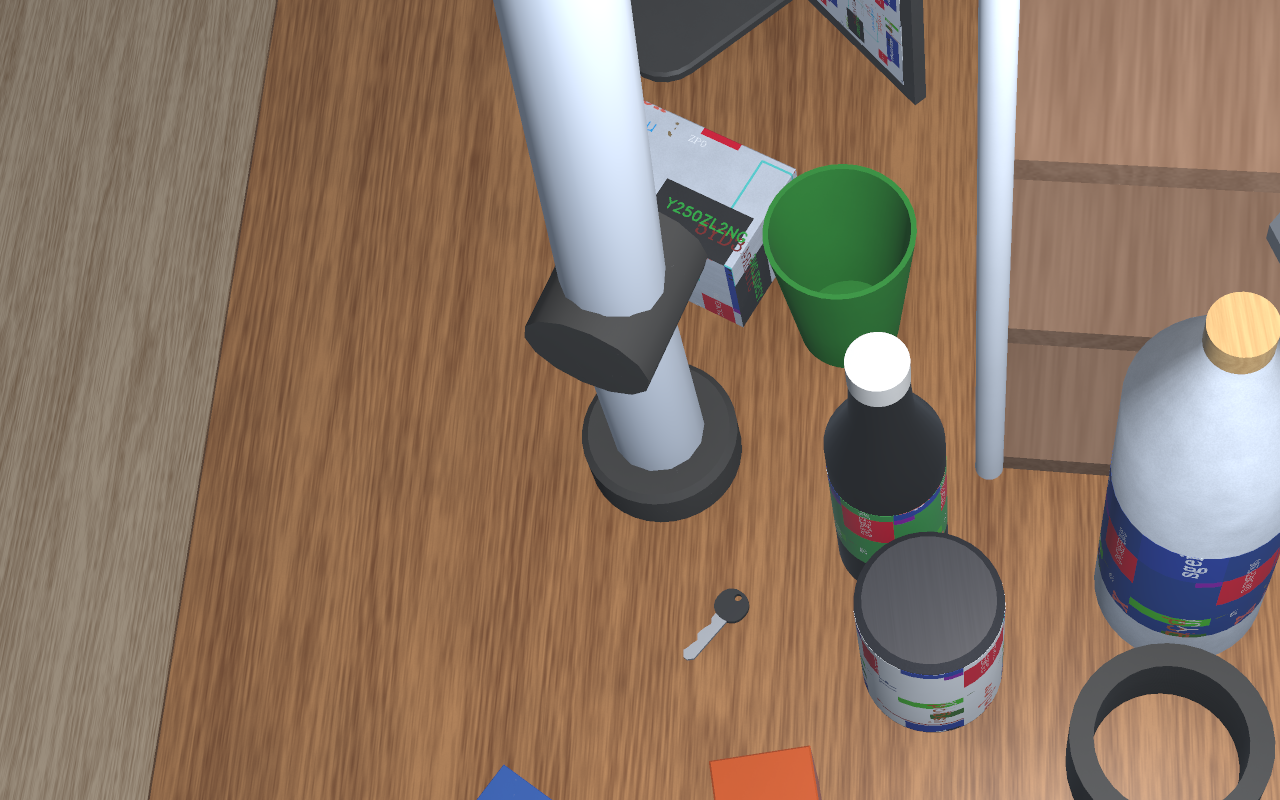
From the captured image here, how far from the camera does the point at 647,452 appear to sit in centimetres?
117.8

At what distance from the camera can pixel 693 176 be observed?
123.0 cm

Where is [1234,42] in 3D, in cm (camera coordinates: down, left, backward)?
(-15.0, -24.9, -91.9)

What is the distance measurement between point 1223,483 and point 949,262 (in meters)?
0.356

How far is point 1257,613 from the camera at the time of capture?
1152mm

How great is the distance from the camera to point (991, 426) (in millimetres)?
1144

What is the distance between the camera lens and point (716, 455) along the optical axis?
1200 millimetres

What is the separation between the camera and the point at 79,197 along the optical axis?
2.353m

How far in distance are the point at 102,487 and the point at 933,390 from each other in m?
1.201

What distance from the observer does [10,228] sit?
234.8 centimetres

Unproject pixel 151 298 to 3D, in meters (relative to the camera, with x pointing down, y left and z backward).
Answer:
(-0.106, 0.510, -2.288)

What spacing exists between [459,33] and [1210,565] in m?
0.608

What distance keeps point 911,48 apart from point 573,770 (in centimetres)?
42.6

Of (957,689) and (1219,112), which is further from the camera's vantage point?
(957,689)

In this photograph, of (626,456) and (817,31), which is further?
(817,31)

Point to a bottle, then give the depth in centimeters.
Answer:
(1195, 481), 94.3 centimeters

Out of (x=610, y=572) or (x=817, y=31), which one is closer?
(x=610, y=572)

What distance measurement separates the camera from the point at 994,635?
1062mm
